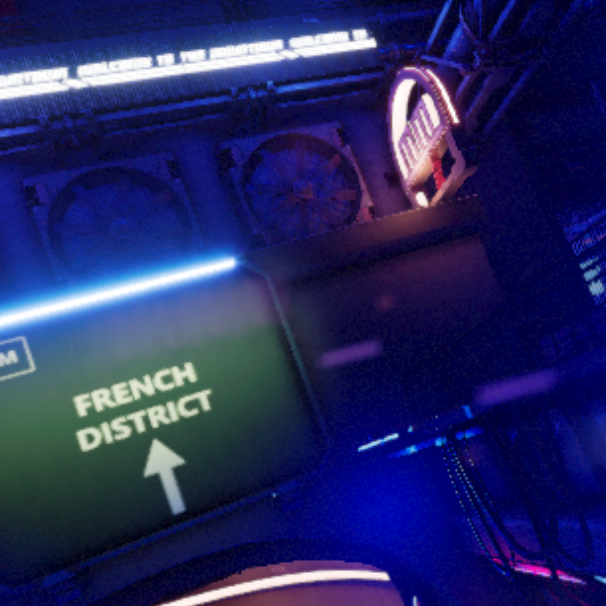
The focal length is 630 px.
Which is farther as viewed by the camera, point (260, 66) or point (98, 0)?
point (98, 0)

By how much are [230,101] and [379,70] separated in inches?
199

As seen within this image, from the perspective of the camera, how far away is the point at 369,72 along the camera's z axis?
21.3 m

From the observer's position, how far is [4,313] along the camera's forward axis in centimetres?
1492

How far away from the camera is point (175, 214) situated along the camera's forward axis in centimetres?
2029

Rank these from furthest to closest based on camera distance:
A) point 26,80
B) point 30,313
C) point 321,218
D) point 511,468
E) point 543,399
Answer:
point 321,218 > point 26,80 > point 30,313 > point 511,468 > point 543,399

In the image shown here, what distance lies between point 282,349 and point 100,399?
4214 millimetres

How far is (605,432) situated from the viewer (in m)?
8.92

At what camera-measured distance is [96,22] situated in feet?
101

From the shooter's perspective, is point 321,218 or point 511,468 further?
point 321,218

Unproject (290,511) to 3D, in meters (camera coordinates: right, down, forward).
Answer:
(-0.23, 5.20, 15.50)

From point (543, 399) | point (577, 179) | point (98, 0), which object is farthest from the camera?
point (98, 0)

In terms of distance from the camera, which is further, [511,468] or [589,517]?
[589,517]

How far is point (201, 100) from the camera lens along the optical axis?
1975 cm

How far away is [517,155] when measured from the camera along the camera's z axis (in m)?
23.3

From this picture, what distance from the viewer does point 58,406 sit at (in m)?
15.1

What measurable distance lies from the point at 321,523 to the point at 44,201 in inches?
455

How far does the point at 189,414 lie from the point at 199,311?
2510 mm

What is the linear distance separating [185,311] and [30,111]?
695 centimetres

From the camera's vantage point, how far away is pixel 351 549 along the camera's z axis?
17.8 metres

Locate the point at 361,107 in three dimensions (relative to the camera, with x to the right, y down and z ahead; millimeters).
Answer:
(2250, -6671, 22887)

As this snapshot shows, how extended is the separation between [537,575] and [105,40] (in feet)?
67.4

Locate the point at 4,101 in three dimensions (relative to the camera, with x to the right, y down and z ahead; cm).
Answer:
(-729, -496, 1857)
